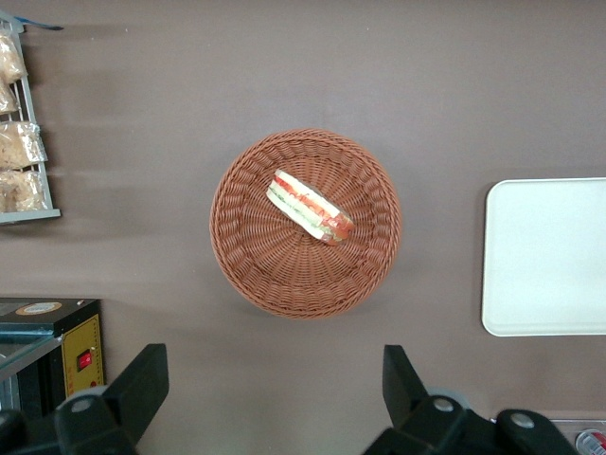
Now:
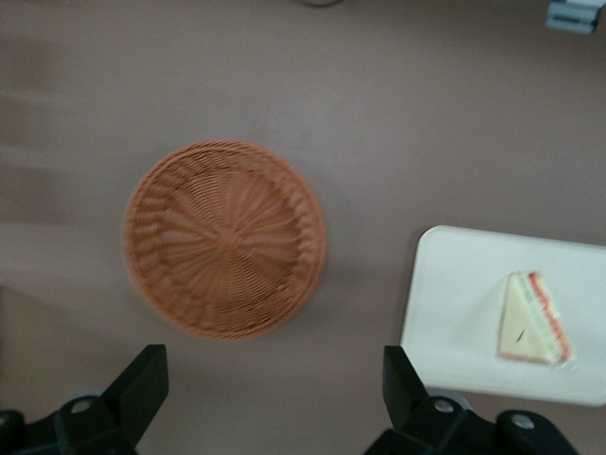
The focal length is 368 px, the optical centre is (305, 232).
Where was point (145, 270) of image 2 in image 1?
[233, 264]
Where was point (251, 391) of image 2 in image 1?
[344, 366]
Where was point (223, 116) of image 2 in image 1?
[283, 108]
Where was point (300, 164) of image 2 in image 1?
[362, 142]
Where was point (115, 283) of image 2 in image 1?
[204, 282]
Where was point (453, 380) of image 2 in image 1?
[538, 328]
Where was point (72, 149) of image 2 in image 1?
[148, 163]
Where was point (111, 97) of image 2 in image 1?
[176, 109]
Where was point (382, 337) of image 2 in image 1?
[462, 297]
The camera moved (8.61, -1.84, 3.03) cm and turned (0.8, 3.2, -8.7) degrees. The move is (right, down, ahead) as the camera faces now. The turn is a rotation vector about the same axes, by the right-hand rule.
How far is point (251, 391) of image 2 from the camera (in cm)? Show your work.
Same point in image 1: (344, 366)
Lens distortion: small
With the camera's turn undone = (344, 366) rotated by (-0.8, -3.2, 8.7) degrees = (302, 374)
Shift in x = 302 - 251 = 51 px
Pixels from centre = 302 - 305 = -3 px
Depth = (focal length × move right - pixels from centre × move ahead) / shift = (368 × 8.61 - (-3) × 3.03) / 51 = (3168.48 - (-9.09)) / 51 = 3177.57 / 51 = 62.3 cm
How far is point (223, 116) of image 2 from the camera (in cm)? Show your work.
Same point in image 1: (283, 108)
Lens distortion: small
With the camera's turn undone = (283, 108) rotated by (-0.8, -3.2, 8.7) degrees = (281, 110)
Shift in x = 281 - 223 = 58 px
Pixels from centre = 281 - 305 = -24 px
Depth = (focal length × move right - pixels from centre × move ahead) / shift = (368 × 8.61 - (-24) × 3.03) / 58 = (3168.48 - (-72.72)) / 58 = 3241.2 / 58 = 55.9 cm
